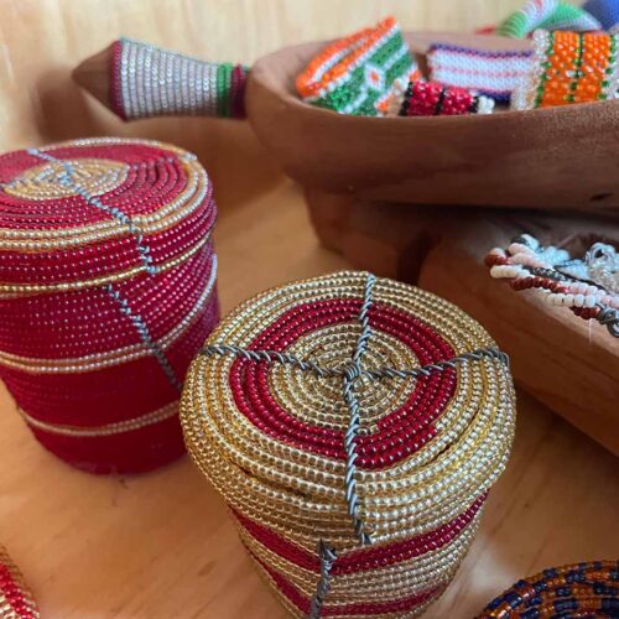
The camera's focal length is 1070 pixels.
estimated depth of the orange and green beaded ornament at x=359, y=71 (centimetres)	40
true width of the orange and green beaded ornament at x=359, y=71 (centimetres)	4
